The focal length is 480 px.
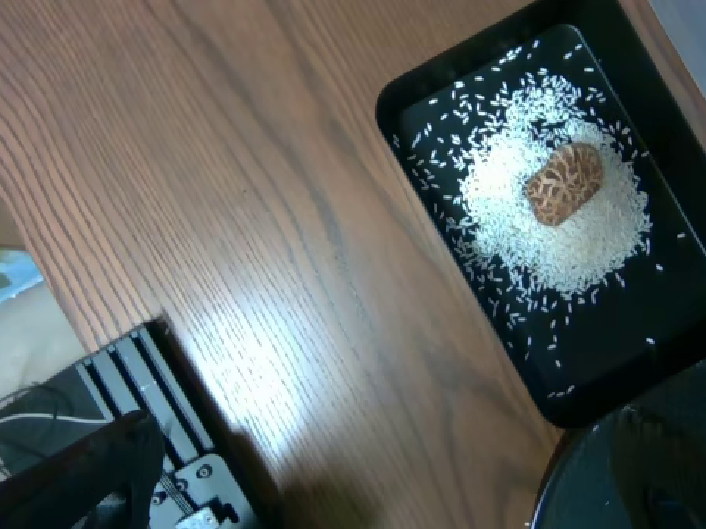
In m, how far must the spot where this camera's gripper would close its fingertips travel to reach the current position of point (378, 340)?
0.270

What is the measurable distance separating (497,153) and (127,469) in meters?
0.329

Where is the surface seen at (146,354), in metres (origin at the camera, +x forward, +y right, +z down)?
(0.361, -0.151, 0.066)

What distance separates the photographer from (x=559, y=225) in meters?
0.350

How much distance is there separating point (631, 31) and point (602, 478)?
1.082ft

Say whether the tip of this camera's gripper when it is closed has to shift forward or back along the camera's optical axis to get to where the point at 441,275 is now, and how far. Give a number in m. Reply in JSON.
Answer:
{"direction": "forward", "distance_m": 0.265}

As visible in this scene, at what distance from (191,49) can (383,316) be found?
25.5 centimetres

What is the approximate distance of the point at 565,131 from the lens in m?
0.350

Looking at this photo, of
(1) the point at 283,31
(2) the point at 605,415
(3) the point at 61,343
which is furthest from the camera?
(3) the point at 61,343

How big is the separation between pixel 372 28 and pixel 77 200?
265 mm

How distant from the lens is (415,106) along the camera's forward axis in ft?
1.183

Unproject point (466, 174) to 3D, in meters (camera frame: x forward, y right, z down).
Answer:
(0.356, 0.086, -0.068)

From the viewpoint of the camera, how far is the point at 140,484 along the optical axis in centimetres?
9.1

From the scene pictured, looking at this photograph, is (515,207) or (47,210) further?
(47,210)

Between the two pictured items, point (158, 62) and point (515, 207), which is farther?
point (158, 62)

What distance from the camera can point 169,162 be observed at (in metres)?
0.379

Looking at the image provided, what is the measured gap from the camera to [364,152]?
1.200ft

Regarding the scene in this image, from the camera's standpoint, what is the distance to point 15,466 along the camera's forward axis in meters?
0.380

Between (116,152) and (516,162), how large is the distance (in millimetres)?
308

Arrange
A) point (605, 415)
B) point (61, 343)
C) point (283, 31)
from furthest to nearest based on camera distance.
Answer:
point (61, 343)
point (283, 31)
point (605, 415)

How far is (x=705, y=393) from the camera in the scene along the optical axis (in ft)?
1.117

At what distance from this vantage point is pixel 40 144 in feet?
1.272

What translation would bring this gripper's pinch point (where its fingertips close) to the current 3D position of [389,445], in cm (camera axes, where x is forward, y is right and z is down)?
(26.8, 2.2, 10.5)

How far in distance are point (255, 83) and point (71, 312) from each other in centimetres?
22.8

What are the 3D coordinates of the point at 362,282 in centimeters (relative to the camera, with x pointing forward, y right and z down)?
(36.5, 0.8, 1.4)

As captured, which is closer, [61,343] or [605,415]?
[605,415]

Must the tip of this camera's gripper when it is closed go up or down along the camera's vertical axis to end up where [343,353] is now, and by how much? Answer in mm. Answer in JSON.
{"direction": "down", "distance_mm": 34}
